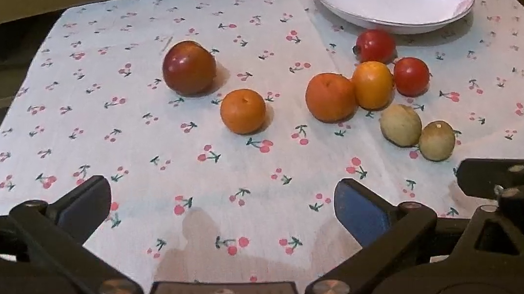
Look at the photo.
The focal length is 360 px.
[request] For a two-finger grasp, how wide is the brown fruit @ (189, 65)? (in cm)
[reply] 4.2cm
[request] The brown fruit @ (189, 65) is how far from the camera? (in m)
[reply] 0.271m
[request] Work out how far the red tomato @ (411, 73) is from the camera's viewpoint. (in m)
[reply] 0.244m
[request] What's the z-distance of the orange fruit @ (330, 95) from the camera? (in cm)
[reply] 23.7cm
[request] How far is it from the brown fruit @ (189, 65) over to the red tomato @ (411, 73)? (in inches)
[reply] 6.6in
